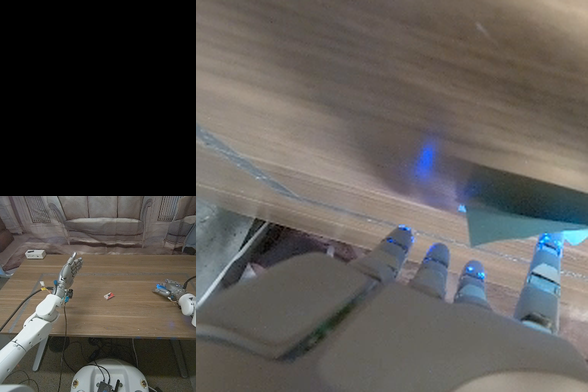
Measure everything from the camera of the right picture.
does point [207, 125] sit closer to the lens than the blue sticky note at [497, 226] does no
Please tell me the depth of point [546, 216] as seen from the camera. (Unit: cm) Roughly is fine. 16 cm
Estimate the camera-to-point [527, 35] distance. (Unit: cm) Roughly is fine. 7 cm
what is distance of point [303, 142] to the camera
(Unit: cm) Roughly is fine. 20 cm
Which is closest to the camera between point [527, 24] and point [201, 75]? point [527, 24]
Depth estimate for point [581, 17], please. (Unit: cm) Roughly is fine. 6 cm
